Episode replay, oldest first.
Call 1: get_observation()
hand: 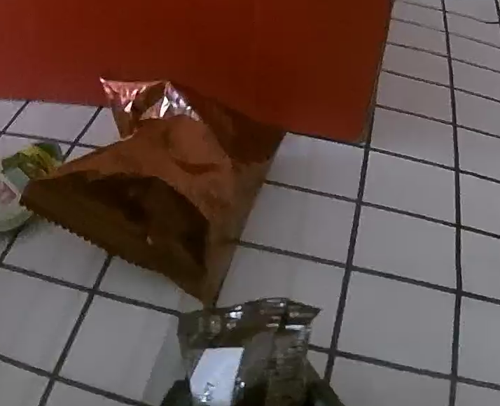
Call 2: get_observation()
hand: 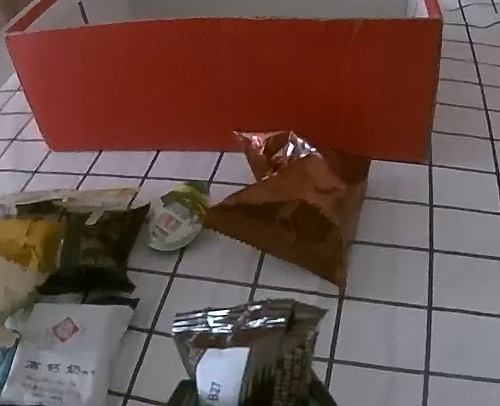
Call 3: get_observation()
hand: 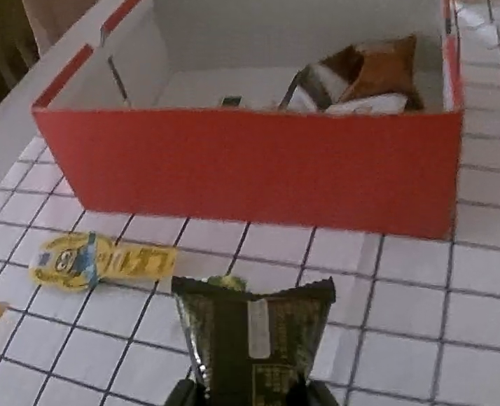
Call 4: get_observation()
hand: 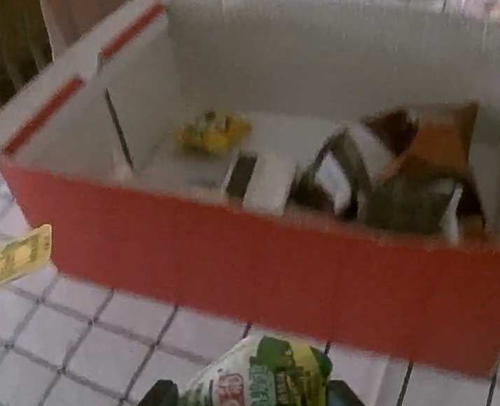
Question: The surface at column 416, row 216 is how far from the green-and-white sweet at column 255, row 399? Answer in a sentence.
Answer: I get 5.2 in.

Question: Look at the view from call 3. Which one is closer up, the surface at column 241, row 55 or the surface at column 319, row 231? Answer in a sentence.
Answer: The surface at column 319, row 231 is the nearer one.

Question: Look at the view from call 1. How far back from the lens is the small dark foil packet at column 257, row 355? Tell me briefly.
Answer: 4.9 in, roughly.

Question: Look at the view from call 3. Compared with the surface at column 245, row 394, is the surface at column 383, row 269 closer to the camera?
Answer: no

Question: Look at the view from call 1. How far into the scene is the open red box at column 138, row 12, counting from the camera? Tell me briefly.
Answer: 8.6 in or so.

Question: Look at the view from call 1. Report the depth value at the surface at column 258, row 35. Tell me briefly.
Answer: 8.6 in, roughly.

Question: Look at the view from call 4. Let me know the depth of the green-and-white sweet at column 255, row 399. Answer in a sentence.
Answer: It's roughly 5.3 in from the lens.

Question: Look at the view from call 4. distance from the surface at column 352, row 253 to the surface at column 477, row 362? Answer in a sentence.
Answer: I get 4.0 in.

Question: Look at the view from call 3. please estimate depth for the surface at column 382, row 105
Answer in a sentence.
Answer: That's 14.2 in.

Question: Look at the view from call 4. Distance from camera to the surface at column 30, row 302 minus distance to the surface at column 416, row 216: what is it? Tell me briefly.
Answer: 3.7 in behind.

